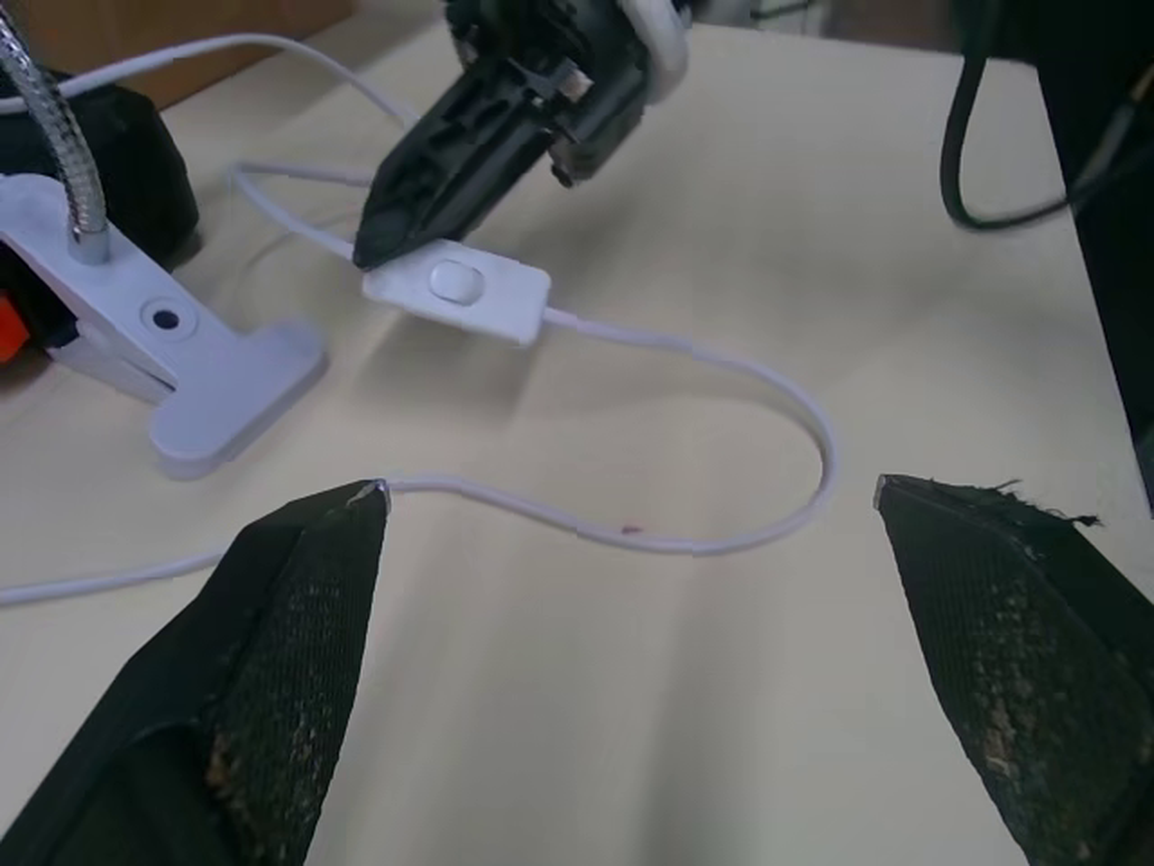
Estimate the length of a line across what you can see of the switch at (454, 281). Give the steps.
Real span ≈ 1.6 cm
Opposite edges: (432, 274), (481, 291)
Span in pixels = √((481 - 432)² + (291 - 274)²) = 52 px
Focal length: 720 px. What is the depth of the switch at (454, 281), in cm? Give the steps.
Distance = focal length · real span / span in pixels = 720 · 1.6 / 52 = 22.2 cm
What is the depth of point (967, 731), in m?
0.081
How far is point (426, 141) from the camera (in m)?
0.206
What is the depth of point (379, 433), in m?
0.250
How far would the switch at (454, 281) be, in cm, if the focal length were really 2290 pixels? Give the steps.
Distance = focal length · real span / span in pixels = 2290 · 1.6 / 52 = 70.5 cm
